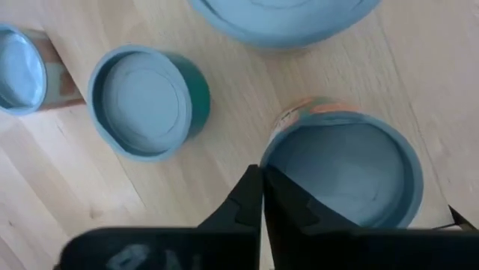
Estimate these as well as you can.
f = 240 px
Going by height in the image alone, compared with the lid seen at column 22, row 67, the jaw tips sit lower.
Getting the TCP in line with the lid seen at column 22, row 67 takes 17.4 cm to the left and 3.9 cm up.
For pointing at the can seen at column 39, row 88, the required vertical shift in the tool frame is up.
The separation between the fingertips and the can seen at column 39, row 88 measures 18.6 cm.
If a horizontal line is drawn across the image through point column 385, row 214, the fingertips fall above it.
